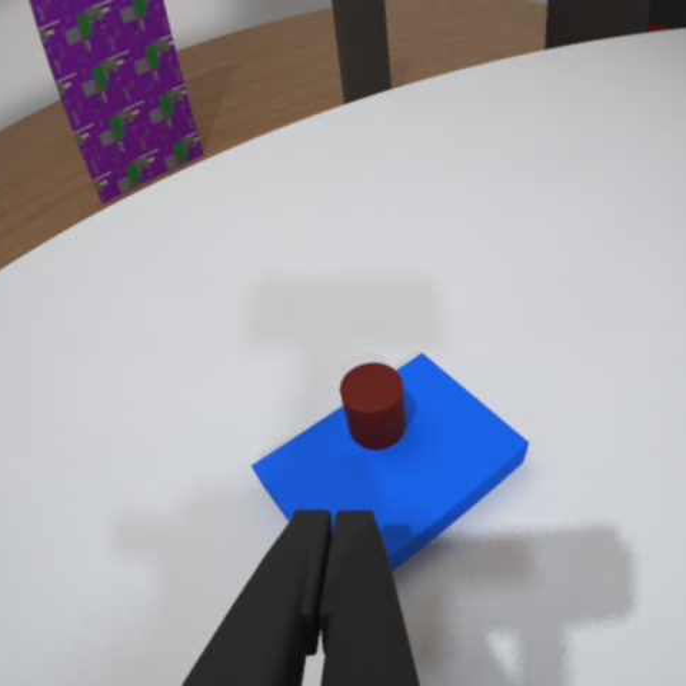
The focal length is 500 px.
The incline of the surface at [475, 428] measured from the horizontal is 0 deg.
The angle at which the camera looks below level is 46 deg.
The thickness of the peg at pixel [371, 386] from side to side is 0.02m.
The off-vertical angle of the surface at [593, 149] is 90 deg.
